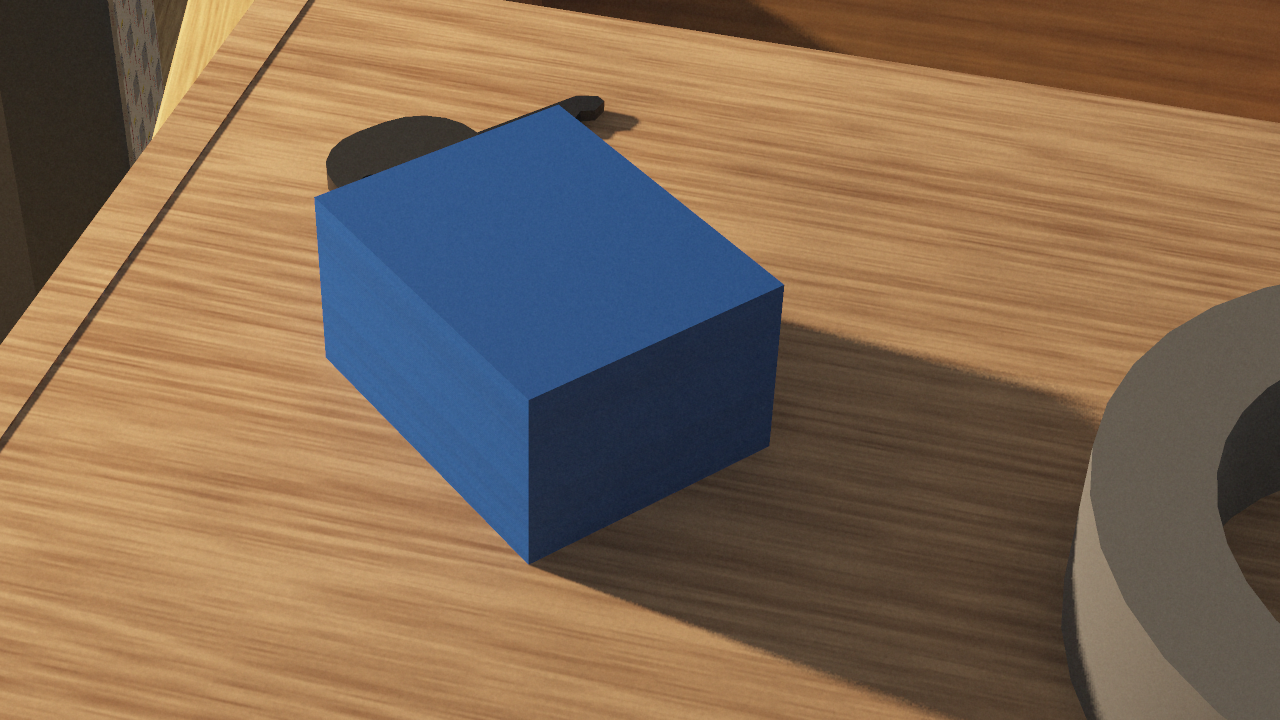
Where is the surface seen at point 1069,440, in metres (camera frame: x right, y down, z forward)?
(0.062, 0.012, 0.331)

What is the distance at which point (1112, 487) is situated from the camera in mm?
288

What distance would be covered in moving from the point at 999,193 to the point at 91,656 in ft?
0.555

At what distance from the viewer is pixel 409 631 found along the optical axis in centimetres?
29.8

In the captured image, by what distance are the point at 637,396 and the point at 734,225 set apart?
0.073 m

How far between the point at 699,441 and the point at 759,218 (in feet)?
0.213

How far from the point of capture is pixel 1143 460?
11.50 inches

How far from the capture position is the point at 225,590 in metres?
0.302

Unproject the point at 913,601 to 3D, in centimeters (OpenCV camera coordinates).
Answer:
(3.7, 3.2, 30.5)

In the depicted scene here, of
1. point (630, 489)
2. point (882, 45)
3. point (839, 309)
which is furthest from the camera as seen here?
point (882, 45)

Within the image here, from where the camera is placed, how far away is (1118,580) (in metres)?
0.275

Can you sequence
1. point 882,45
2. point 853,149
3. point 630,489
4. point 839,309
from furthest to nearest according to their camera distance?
point 882,45, point 853,149, point 839,309, point 630,489

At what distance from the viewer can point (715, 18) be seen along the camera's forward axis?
52.5 cm

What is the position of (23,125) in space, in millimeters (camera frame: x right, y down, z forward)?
(-495, -188, 1827)

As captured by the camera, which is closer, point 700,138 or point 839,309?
point 839,309

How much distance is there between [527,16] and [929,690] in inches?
6.78

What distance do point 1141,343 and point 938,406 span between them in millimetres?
37

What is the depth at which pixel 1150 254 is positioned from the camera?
36.6 cm

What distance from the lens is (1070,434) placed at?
33.2 cm

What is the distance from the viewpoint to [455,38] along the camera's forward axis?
16.13 inches

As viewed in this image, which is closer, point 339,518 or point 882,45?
point 339,518

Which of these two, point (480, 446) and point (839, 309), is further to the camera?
point (839, 309)

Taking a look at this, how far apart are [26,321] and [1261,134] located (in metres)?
0.209
